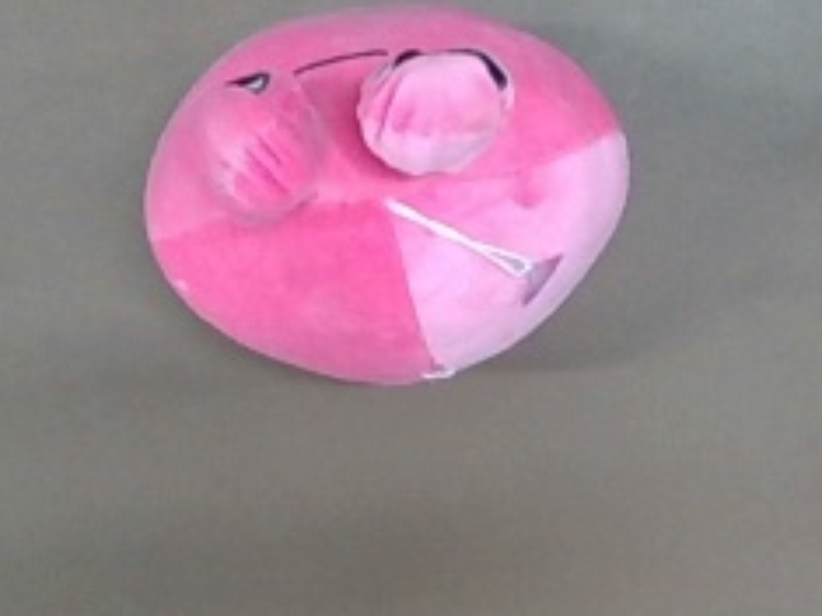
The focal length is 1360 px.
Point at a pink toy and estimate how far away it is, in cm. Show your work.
Position in the image: (386, 187)
Endpoints: (173, 115), (588, 262)
Size in pixels = sqrt((588 - 173)**2 + (262 - 115)**2) = 440 px
True size ~ 16.5 cm
Distance from the camera = focal length * true size / size in pixels = 1360 * 16.5 / 440 = 51.0 cm
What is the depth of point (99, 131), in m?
0.617
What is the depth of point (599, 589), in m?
0.650
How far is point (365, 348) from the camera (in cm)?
52.1
